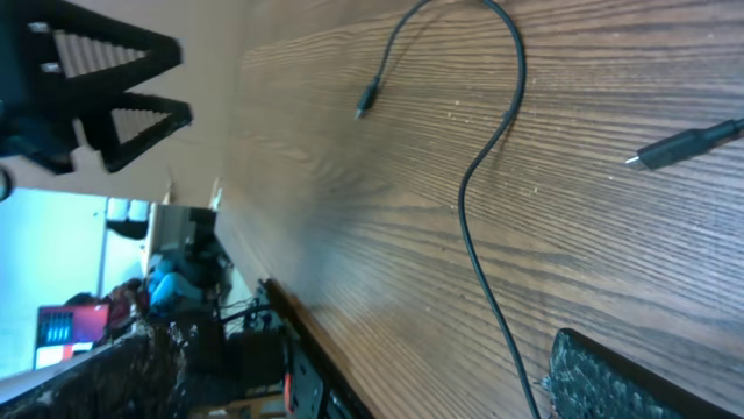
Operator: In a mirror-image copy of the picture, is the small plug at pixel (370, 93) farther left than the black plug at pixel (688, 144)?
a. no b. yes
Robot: a
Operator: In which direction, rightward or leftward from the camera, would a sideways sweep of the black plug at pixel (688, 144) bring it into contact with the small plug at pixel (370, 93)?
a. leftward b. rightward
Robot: a
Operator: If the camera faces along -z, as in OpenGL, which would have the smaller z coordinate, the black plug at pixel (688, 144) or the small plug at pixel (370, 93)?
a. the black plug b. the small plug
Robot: b
